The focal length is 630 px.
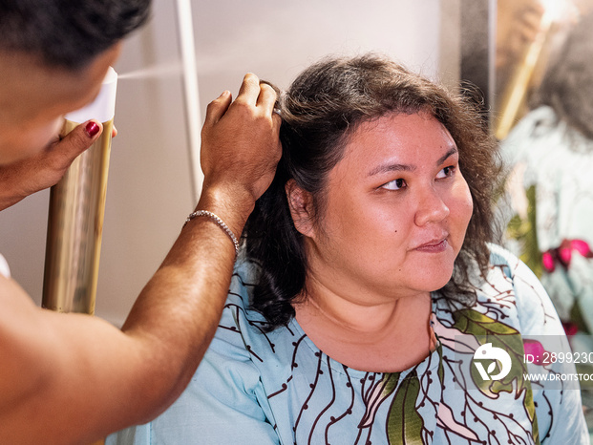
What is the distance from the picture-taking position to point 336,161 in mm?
1358

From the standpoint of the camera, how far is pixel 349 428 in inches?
49.6

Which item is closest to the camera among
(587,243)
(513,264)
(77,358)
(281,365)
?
(77,358)

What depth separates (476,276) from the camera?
62.8 inches

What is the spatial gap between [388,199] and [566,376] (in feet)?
2.05

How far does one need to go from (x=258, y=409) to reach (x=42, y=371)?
0.70m

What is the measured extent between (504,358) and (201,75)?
1249mm

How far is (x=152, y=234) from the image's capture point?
84.8 inches

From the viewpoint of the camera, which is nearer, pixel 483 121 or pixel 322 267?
pixel 322 267

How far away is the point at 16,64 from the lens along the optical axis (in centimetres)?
62

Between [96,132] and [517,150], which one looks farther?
[517,150]

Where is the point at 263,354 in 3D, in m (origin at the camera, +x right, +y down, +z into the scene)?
(-0.07, 0.27, 1.30)

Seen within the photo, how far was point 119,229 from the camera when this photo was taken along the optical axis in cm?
215

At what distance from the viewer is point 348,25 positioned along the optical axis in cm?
216

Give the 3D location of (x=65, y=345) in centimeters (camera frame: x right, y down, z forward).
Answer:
(-24, 13, 65)

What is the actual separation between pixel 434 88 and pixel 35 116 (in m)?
0.96

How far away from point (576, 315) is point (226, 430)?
1.35m

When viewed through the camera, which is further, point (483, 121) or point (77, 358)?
point (483, 121)

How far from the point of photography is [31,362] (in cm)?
60

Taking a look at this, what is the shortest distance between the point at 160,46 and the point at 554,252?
4.63 ft

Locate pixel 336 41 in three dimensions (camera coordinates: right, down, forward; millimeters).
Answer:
(137, -617, 2145)

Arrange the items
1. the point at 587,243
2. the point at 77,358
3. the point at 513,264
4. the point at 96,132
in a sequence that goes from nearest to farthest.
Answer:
the point at 77,358 → the point at 96,132 → the point at 513,264 → the point at 587,243

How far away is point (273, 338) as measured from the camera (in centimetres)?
135
